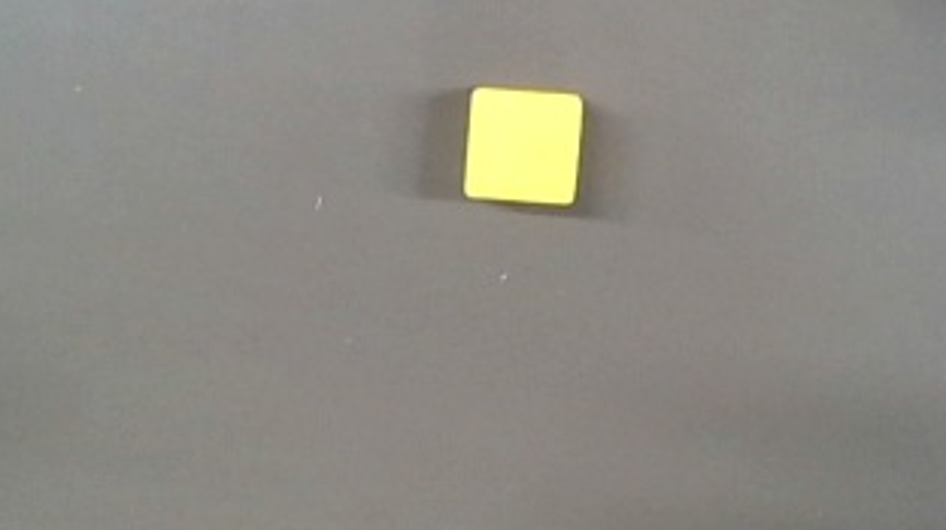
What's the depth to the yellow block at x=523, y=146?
52.5 cm
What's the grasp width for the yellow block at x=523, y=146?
4.9 cm
